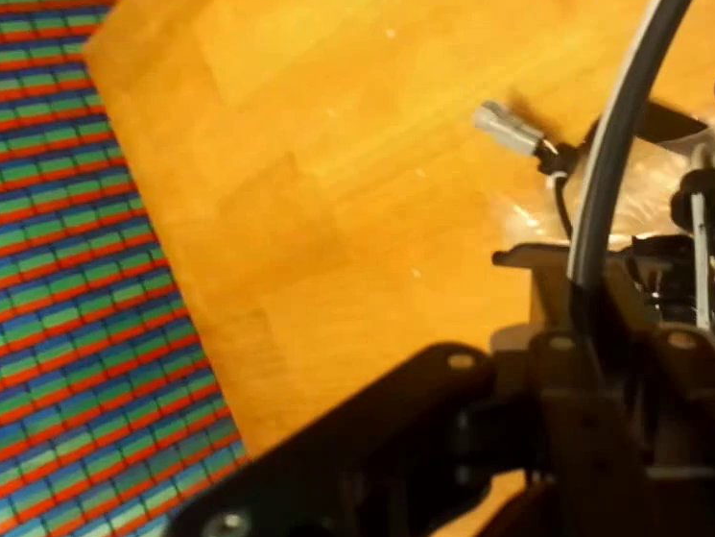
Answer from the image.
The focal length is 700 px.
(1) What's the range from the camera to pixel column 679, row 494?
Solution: 0.087 metres
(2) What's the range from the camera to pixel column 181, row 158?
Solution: 0.700 metres
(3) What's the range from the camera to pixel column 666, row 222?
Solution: 0.337 metres
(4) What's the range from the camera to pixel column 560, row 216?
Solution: 0.388 metres
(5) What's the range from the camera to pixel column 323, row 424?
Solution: 0.104 metres
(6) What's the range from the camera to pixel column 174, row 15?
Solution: 0.626 metres
